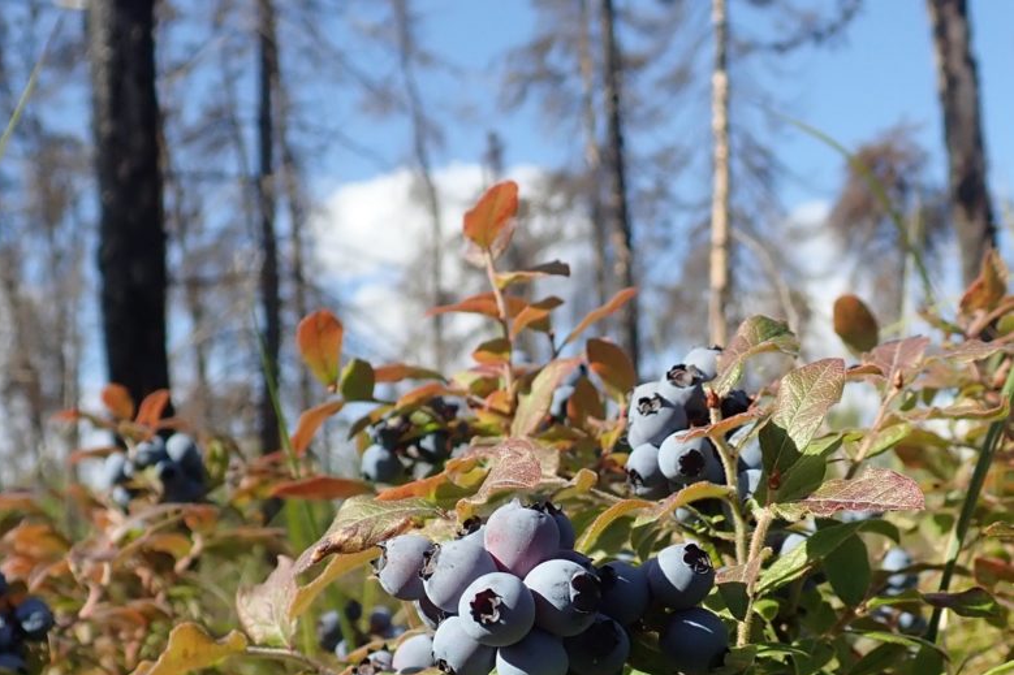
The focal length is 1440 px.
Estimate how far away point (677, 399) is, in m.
0.224
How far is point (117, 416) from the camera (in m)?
0.372
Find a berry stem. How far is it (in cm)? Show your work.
Location: (754, 571)
Edges: (739, 647), (767, 506)
Size in the image = √((767 - 739)² + (647 - 506)²) = 144 px
Physical size ≈ 2.0 cm
Depth = focal length · physical size / size in the image = 1440 · 2.0 / 144 = 20.0 cm
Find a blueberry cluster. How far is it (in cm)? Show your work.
Location: (548, 600)
Edges: (379, 579), (720, 621)
Size in the image = √((720 - 379)² + (621 - 579)²) = 344 px
Physical size ≈ 4.4 cm
Depth = focal length · physical size / size in the image = 1440 · 4.4 / 344 = 18.4 cm
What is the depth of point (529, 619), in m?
0.176
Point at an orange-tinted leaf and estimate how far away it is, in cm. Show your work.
Location: (320, 488)
Edges: (270, 492), (370, 487)
Size in the image = √((370 - 270)² + (492 - 487)²) = 100 px
Physical size ≈ 1.9 cm
Depth = focal length · physical size / size in the image = 1440 · 1.9 / 100 = 27.4 cm
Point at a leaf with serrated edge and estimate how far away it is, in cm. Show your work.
Location: (866, 494)
Edges: (797, 503), (923, 492)
Size in the image = √((923 - 797)² + (503 - 492)²) = 126 px
Physical size ≈ 1.7 cm
Depth = focal length · physical size / size in the image = 1440 · 1.7 / 126 = 19.4 cm
